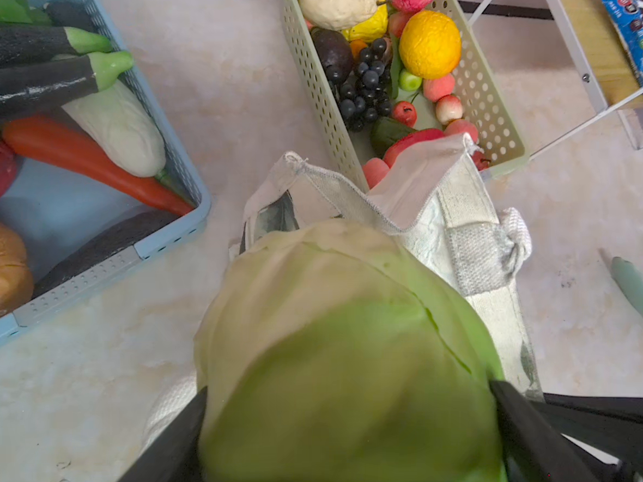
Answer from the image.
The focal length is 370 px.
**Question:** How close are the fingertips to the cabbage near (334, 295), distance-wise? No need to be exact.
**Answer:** Estimated at 3 cm.

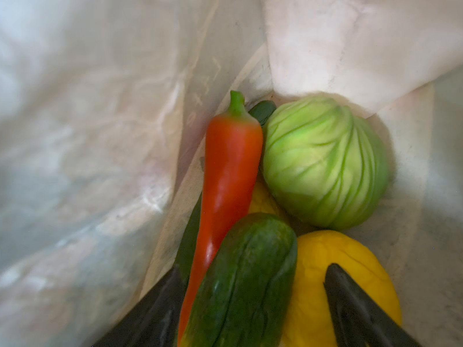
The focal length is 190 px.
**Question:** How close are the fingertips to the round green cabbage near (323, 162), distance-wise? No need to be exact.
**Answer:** Estimated at 7 cm.

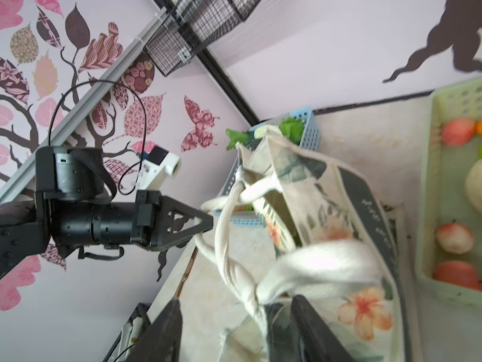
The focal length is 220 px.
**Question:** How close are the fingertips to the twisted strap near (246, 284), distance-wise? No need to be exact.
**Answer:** Estimated at 9 cm.

